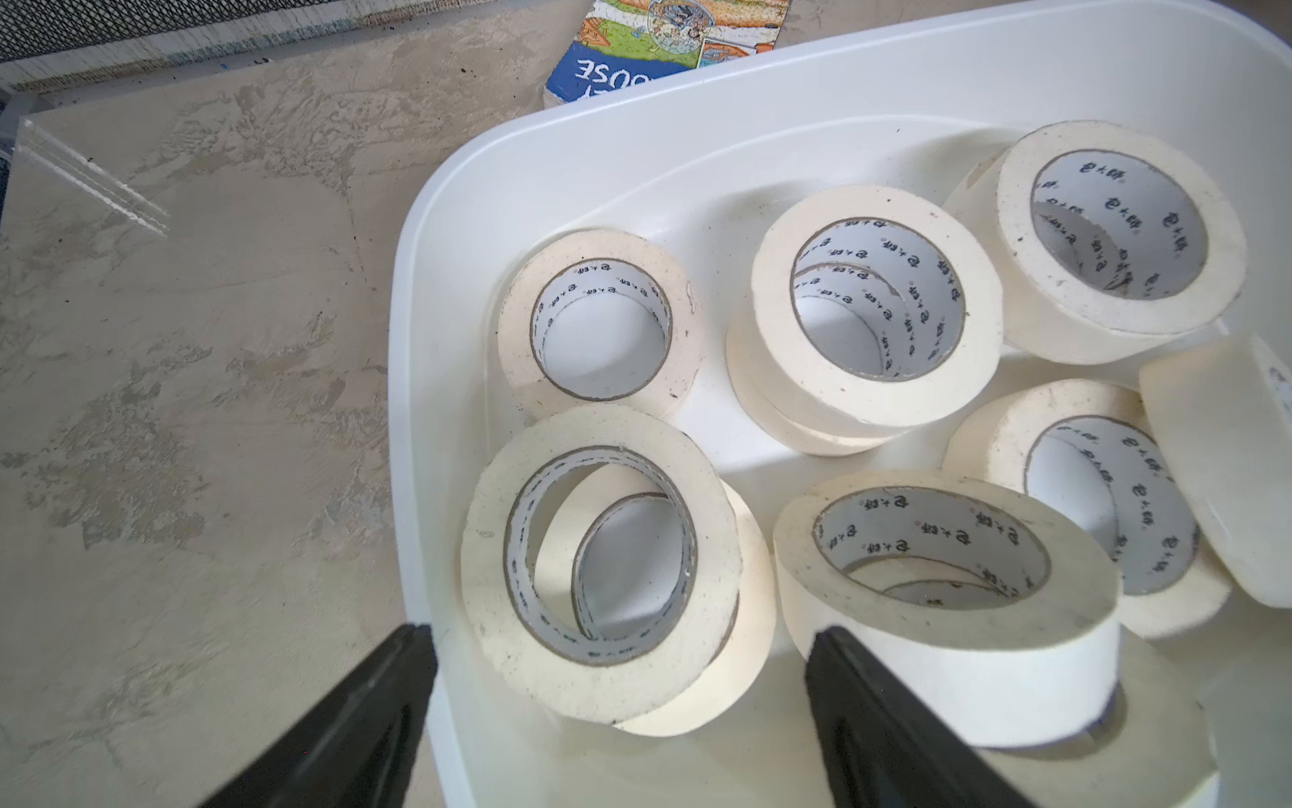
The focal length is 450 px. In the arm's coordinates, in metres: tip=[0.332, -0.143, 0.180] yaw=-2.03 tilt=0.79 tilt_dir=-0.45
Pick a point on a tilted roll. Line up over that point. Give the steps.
Tilted roll: pixel (601, 560)
Spot straight below the gripper: (636, 592)
Gap right in the picture ≈ -0.019 m
Gap up in the picture ≈ 0.016 m
Picture right, in the arm's axes = (cos(yaw), sin(yaw)) = (cos(-2.03), sin(-2.03)) = (-0.443, -0.896)
Picture up, in the arm's axes = (-sin(yaw), cos(yaw)) = (0.896, -0.443)
Move = gap right × picture right + gap up × picture up = -0.019 × (-0.443, -0.896) + 0.016 × (0.896, -0.443) = (0.023, 0.010) m
Goal = tip + move = (0.332, -0.143) + (0.023, 0.010) = (0.355, -0.133) m
Distance to move = √(0.023² + 0.010²) = 0.025 m
Lined up to begin with (within 0.02 m)? 0.025 ≥ 0.02, so no
